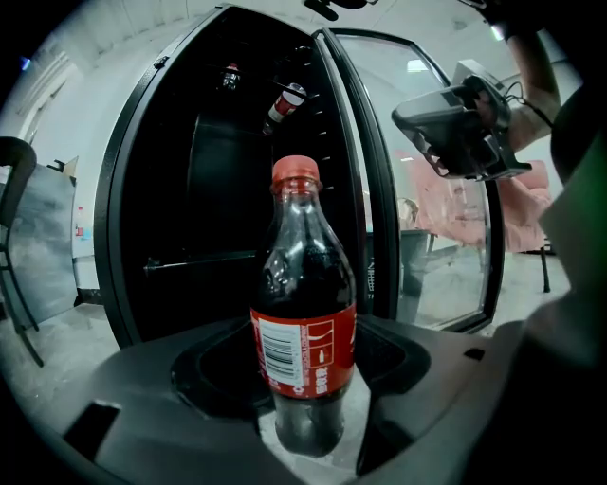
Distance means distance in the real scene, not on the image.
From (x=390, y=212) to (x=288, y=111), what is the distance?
419 millimetres

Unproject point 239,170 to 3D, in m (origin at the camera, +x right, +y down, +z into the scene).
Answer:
(-0.209, -0.239, 0.416)

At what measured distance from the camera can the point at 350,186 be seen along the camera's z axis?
0.26m

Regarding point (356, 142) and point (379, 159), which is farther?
point (356, 142)

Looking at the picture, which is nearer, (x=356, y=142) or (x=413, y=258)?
(x=356, y=142)

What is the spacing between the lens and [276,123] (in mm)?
393

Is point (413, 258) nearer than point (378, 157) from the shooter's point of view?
No

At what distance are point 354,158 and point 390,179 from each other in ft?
0.29

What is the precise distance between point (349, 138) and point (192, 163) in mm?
434

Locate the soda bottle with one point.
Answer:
(304, 312)

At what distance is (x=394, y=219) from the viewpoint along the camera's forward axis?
21.7 cm

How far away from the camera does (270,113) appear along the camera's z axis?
1.179 ft

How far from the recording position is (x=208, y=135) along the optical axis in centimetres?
34.7

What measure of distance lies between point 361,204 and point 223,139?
1.571 feet

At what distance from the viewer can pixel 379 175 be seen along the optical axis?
216 mm

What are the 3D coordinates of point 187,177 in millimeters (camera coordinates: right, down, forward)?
(-335, -188, 324)

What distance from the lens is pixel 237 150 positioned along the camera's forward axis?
1.335 feet

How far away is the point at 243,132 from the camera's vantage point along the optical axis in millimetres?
411
